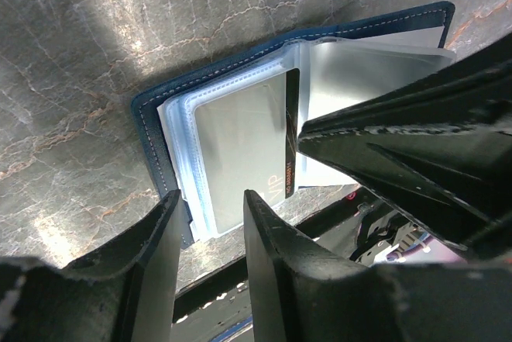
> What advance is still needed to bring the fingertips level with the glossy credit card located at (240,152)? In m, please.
Estimated 0.027 metres.
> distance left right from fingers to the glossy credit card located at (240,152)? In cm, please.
Roughly 1.4 centimetres right for the glossy credit card located at (240,152).
